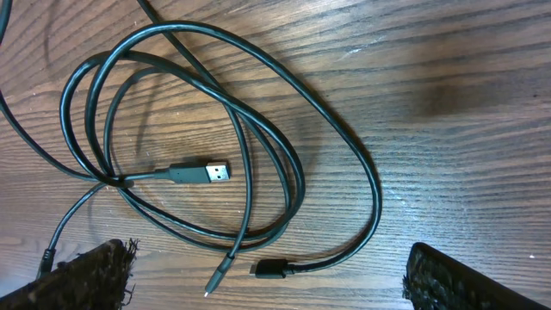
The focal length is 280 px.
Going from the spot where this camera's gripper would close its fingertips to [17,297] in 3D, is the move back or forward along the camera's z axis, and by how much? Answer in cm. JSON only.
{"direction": "back", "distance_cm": 3.6}

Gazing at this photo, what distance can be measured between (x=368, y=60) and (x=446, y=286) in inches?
3.55

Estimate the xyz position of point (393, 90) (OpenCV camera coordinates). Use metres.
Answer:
(0.053, -0.028, 0.123)

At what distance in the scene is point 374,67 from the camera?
0.122m

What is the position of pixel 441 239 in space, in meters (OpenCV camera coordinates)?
(0.088, 0.045, 0.144)

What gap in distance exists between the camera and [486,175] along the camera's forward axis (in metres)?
0.123

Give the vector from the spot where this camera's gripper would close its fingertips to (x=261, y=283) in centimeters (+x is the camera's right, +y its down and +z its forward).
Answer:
(-0.9, 6.6, 12.1)

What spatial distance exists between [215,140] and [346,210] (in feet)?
0.291

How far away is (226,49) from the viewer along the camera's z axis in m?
0.145

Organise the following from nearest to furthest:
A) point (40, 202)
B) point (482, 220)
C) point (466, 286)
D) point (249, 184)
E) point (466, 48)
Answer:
point (466, 286)
point (466, 48)
point (482, 220)
point (249, 184)
point (40, 202)

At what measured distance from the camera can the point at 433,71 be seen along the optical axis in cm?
11.4

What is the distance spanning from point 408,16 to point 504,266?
0.129 metres

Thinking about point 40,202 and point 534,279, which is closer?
point 534,279

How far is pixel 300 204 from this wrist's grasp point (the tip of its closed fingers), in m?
0.072

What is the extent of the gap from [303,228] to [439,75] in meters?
0.113

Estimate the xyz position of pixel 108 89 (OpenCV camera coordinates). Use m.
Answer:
(-0.114, -0.044, 0.191)

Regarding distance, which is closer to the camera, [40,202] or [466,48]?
[466,48]

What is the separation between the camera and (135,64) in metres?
0.172

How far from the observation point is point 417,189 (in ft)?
0.454

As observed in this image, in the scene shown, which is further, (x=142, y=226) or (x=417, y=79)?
(x=142, y=226)

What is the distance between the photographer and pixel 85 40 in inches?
7.08

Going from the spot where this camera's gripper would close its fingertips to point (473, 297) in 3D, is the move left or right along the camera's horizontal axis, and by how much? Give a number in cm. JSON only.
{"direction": "right", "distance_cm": 4.7}

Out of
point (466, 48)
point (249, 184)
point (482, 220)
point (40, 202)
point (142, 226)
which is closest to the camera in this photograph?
point (466, 48)

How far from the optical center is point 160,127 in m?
0.187

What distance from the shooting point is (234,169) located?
0.583ft

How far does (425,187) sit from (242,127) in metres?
0.101

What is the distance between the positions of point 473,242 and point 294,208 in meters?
0.093
